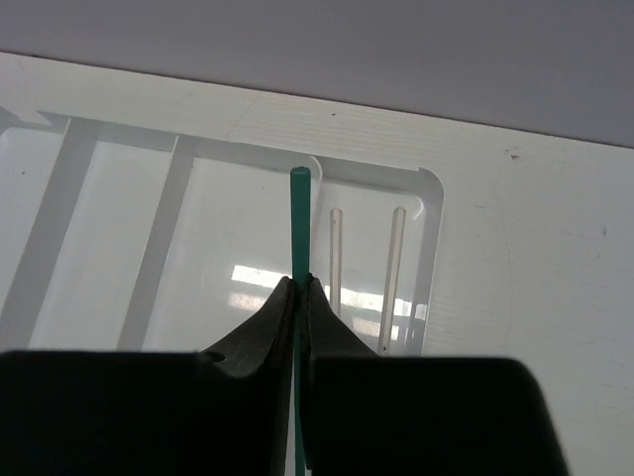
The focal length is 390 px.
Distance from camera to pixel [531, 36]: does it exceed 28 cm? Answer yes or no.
No.
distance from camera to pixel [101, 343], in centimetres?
26.2 cm.
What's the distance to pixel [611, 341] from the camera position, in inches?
10.1 in.
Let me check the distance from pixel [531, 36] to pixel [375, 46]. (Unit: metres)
0.086 m.
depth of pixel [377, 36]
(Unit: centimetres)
23.0 cm.
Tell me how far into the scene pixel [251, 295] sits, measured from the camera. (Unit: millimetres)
266 mm.
